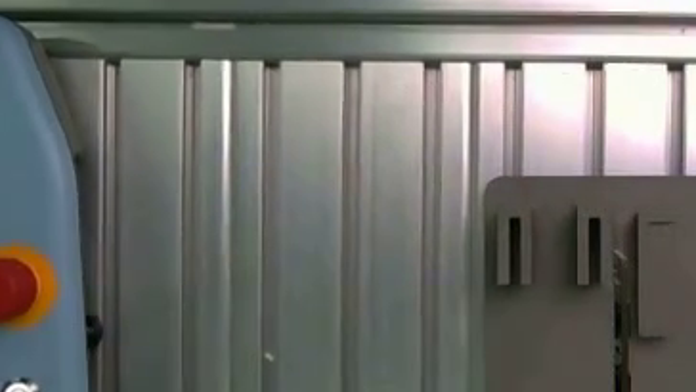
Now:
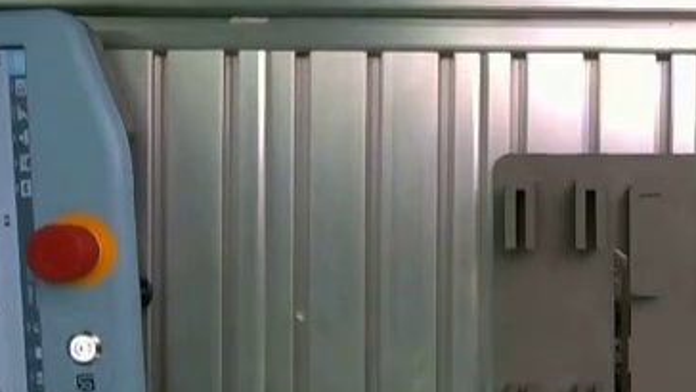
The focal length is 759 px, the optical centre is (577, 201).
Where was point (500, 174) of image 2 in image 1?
[492, 200]
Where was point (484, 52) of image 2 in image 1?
[475, 62]
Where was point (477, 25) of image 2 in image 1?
[466, 32]
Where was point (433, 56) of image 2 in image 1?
[417, 66]
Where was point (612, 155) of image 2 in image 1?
[618, 178]
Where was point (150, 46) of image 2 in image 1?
[102, 55]
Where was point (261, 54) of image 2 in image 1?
[225, 64]
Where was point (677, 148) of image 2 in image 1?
[691, 169]
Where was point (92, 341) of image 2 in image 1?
[29, 389]
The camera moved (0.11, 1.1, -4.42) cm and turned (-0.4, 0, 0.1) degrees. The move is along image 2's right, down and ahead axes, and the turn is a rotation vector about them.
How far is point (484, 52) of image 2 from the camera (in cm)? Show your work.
In image 1: (475, 62)
Lens distortion: small
Without the rotation = (475, 62) rotated by (0.4, 0, -0.1) degrees = (475, 57)
Disparity in x = 475 - 484 = -9 px, too small to triangulate
Depth ≈ 41.4 cm
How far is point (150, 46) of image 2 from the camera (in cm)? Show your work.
In image 1: (102, 55)
Lens distortion: small
Without the rotation = (102, 55) rotated by (0.4, 0, -0.1) degrees = (101, 50)
Disparity in x = 101 - 150 = -49 px
Pixels from centre = 101 - 577 = -476 px
Depth = (focal length × move right - pixels from centre × move ahead) / disparity = (759 × 0.11 - (-476) × (-4.42)) / (-49) = (83.49 - 2103.92) / (-49) = -2020.43 / (-49) = 41.2 cm
